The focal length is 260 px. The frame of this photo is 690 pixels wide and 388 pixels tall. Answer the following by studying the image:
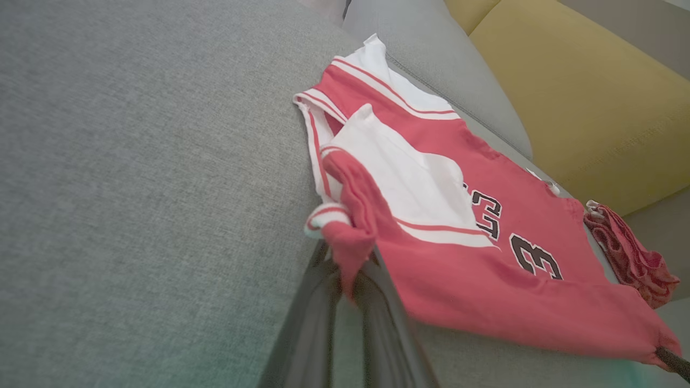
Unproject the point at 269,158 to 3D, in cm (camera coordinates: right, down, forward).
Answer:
(-4.5, -2.8, 15.7)

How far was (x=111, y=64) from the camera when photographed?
13.6 centimetres

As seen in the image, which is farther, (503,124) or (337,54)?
(503,124)

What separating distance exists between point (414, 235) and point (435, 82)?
0.519m

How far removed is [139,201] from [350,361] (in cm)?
12.3

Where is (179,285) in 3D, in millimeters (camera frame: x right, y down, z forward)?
(-69, 34, 108)

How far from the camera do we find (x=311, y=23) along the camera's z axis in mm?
287

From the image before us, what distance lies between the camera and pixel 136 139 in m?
0.124

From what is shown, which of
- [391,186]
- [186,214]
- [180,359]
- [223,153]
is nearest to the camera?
[180,359]

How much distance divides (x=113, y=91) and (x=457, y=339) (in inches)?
9.52

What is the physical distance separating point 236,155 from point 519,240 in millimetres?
263

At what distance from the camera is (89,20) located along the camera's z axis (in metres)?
0.143

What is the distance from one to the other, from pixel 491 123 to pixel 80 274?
733 mm

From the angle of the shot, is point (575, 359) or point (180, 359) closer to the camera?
point (180, 359)

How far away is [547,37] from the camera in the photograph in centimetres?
90.8

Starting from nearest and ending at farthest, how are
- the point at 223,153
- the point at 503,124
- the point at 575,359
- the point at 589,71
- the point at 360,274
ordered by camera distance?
the point at 360,274 < the point at 223,153 < the point at 575,359 < the point at 503,124 < the point at 589,71

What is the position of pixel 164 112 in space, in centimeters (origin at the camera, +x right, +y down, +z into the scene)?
(-9.6, -4.9, 13.7)

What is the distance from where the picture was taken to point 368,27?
62.1 centimetres

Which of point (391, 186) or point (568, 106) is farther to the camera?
point (568, 106)

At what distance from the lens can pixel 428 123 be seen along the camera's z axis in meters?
0.273

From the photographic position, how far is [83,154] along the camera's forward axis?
0.110m

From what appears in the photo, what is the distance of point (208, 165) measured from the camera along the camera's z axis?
13.6 cm

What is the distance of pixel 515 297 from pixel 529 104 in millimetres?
937
